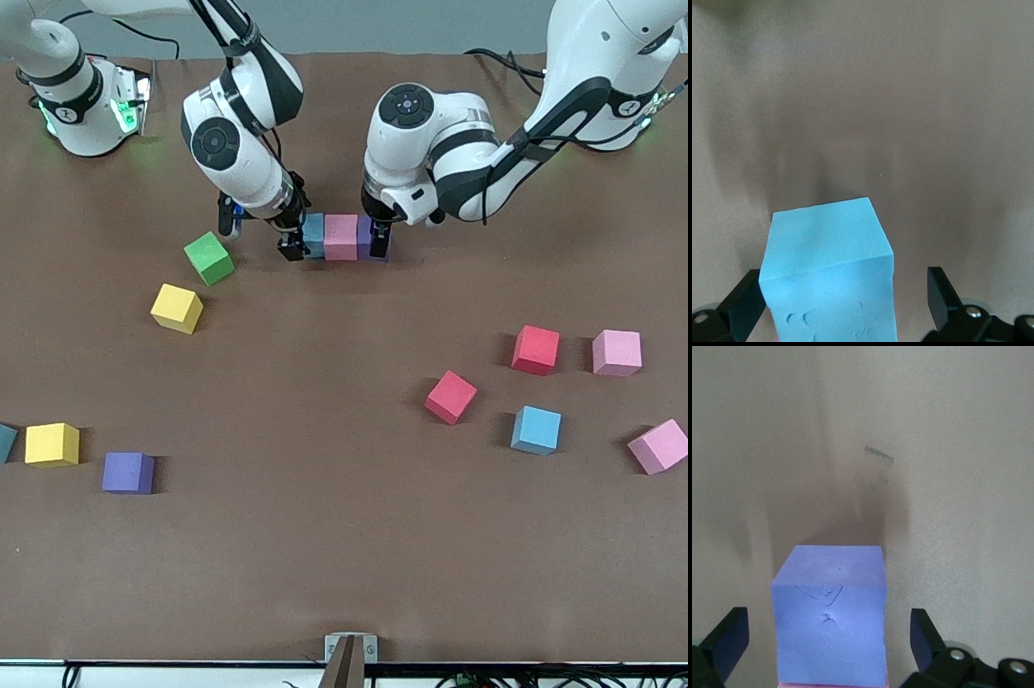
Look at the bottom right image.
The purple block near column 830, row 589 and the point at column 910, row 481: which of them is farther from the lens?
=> the point at column 910, row 481
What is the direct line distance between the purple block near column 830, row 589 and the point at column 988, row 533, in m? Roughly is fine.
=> 0.12 m
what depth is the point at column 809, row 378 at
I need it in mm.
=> 167 mm
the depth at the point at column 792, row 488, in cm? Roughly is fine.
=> 18 cm
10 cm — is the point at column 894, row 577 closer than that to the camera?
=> no
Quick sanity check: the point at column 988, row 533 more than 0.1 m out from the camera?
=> yes
